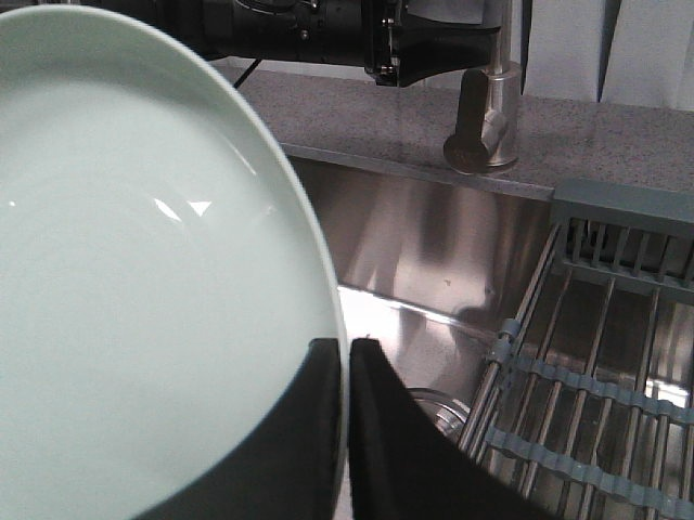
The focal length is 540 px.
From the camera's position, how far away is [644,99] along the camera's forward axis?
1.824 ft

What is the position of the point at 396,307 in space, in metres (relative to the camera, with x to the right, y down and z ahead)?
(0.063, 0.076, 0.667)

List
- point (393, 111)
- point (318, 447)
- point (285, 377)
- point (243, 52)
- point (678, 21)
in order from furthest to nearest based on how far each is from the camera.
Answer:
point (393, 111)
point (678, 21)
point (243, 52)
point (285, 377)
point (318, 447)

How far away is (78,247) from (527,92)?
567 mm

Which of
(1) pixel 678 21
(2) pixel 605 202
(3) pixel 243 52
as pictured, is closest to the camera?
(3) pixel 243 52

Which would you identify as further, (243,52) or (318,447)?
(243,52)

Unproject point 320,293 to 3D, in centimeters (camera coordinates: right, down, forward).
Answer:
(-0.7, 1.2, 13.9)

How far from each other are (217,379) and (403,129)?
493mm

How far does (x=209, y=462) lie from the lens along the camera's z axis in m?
0.142

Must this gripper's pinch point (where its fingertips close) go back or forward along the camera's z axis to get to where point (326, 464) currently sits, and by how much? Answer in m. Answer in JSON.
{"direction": "back", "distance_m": 0.048}

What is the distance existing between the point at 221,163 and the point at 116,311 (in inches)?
2.03

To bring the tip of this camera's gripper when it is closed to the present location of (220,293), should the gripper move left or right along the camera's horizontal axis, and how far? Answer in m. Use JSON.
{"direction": "left", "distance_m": 0.035}

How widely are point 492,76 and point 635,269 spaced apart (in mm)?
206

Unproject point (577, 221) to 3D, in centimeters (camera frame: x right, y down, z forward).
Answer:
(20.0, -2.1, 46.7)

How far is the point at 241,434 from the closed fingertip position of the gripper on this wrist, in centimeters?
3.9

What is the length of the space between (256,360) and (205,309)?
0.020 metres

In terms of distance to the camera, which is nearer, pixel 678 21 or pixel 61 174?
pixel 61 174

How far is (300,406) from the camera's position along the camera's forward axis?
8.7 centimetres

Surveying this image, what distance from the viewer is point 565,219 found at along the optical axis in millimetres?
470

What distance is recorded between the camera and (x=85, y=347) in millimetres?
155

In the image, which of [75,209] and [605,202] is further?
[605,202]

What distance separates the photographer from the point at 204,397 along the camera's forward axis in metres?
0.146

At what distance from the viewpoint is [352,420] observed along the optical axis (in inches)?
3.84

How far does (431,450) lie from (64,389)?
0.122 metres

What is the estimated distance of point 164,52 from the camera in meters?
0.138

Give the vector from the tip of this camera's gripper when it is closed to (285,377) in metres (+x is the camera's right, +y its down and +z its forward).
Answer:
(-0.016, 0.004, 0.021)

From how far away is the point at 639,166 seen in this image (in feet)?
1.585
